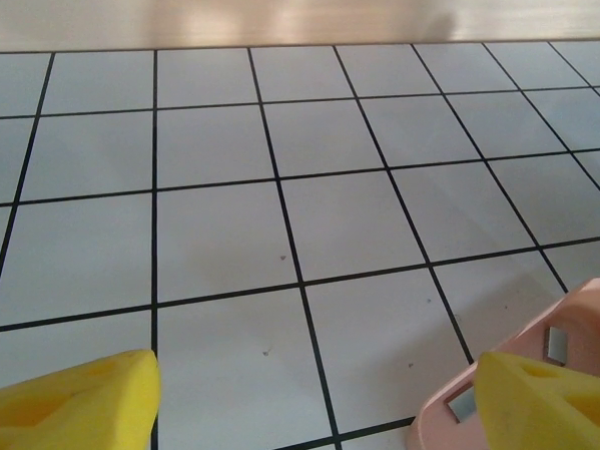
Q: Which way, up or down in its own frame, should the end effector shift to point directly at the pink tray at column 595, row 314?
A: down
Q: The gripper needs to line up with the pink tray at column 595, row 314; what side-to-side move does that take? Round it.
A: 20 cm right
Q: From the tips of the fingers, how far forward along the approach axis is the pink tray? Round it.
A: about 15 cm
